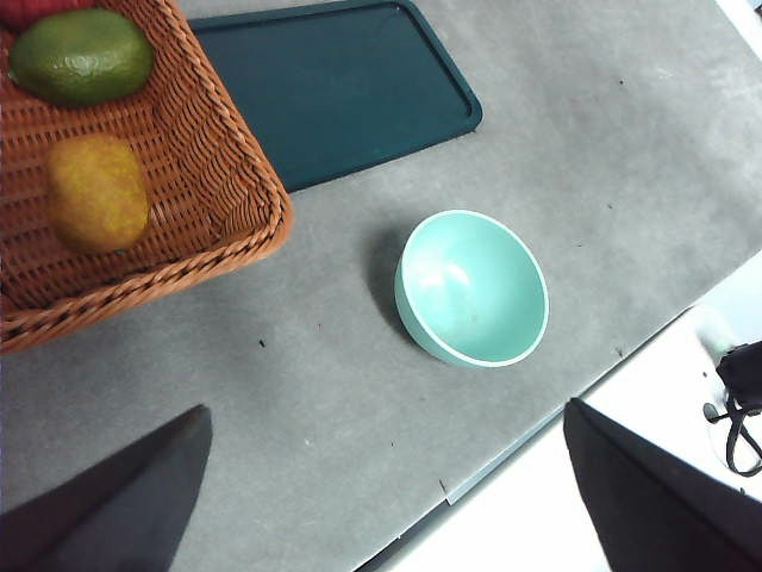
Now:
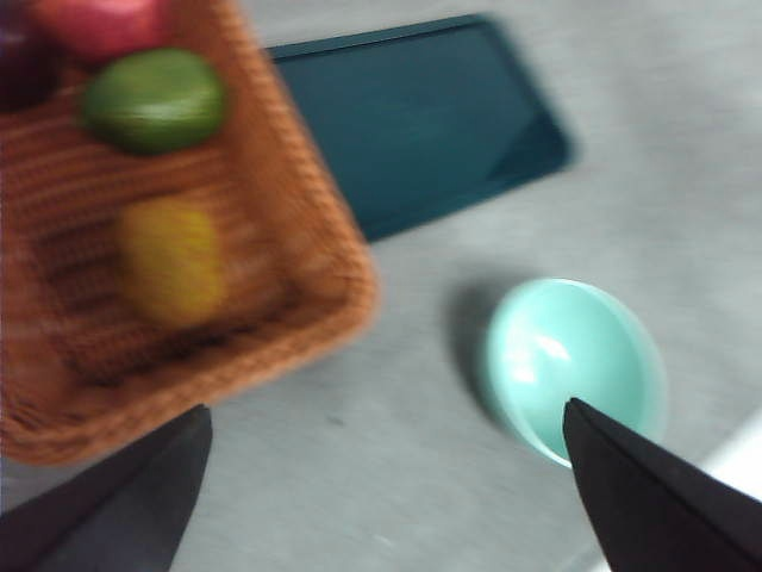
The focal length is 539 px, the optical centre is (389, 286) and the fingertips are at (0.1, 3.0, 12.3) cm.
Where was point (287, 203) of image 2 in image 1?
[209, 145]
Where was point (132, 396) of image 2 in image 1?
[59, 302]
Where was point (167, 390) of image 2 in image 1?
[92, 293]
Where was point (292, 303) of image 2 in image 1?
[217, 237]
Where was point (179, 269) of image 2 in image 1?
[104, 193]
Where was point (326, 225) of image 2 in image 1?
[246, 161]
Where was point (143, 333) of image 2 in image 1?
[71, 263]
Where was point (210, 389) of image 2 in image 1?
[133, 292]
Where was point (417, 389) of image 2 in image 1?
[336, 315]
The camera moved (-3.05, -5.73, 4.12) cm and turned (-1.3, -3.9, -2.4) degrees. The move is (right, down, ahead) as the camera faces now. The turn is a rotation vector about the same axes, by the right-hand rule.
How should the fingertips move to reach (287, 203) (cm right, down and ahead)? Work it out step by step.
Same point in image 1: (209, 145)
Lens distortion: small
Without the rotation = (209, 145) rotated by (1.3, 3.9, 2.4) degrees = (254, 128)
Parallax in y = 128 - 203 = -75 px
Pixels from centre = 128 - 286 = -158 px
Depth = (focal length * move down - pixels from centre * move ahead) / parallax = (539 * (-5.73) - (-158) * 4.12) / (-75) = (-3088.47 - (-650.96)) / (-75) = -2437.51 / (-75) = 32.5 cm
Right of the camera = (x - centre x) * depth / focal length = (287 - 389) * 32.5 / 539 = -6.2 cm
Down from the camera = (y - centre y) * depth / focal length = (203 - 286) * 32.5 / 539 = -5.0 cm
From the fingertips = (right, down, depth) - fingertips = (-6.2, -5.0, 32.5) - (0.1, 3.0, 12.3) = (-6.3, -8.0, 20.2) cm
Between the fingers? no
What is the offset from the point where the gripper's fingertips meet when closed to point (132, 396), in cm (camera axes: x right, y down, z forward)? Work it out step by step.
Same point in image 1: (59, 302)
Lens distortion: small
Without the rotation = (59, 302) rotated by (1.3, 3.9, 2.4) degrees = (107, 277)
Parallax in y = 277 - 396 = -119 px
Pixels from centre = 277 - 286 = -9 px
Depth = (focal length * move down - pixels from centre * move ahead) / parallax = (539 * (-5.73) - (-9) * 4.12) / (-119) = (-3088.47 - (-37.08)) / (-119) = -3051.39 / (-119) = 25.6 cm
Right of the camera = (x - centre x) * depth / focal length = (132 - 389) * 25.6 / 539 = -12.2 cm
Down from the camera = (y - centre y) * depth / focal length = (396 - 286) * 25.6 / 539 = 5.2 cm
From the fingertips = (right, down, depth) - fingertips = (-12.2, 5.2, 25.6) - (0.1, 3.0, 12.3) = (-12.3, 2.2, 13.3) cm
Between the fingers? no
